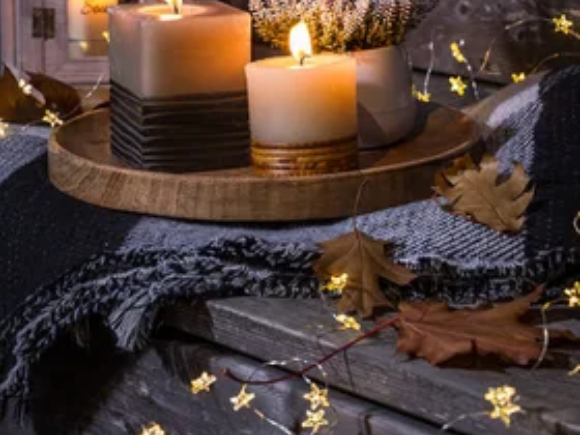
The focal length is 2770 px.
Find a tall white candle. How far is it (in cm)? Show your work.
Pixel: (303, 108)
Edges: (301, 23), (303, 172)
Size in pixels = √((303 − 301)² + (172 − 23)²) = 149 px
True size ≈ 10.0 cm
Depth = focal length × true size ÷ size in pixels = 2770 × 10.0 ÷ 149 = 185.9 cm
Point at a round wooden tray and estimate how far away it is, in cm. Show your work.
Pixel: (251, 189)
Edges: (52, 181), (475, 143)
Size in pixels = √((475 − 52)² + (181 − 143)²) = 425 px
True size ≈ 28.8 cm
Depth = focal length × true size ÷ size in pixels = 2770 × 28.8 ÷ 425 = 187.7 cm
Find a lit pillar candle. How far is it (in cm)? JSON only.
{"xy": [179, 83], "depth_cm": 189.0}
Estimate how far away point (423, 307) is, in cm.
178.0
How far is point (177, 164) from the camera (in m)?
1.90
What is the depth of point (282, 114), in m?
1.85
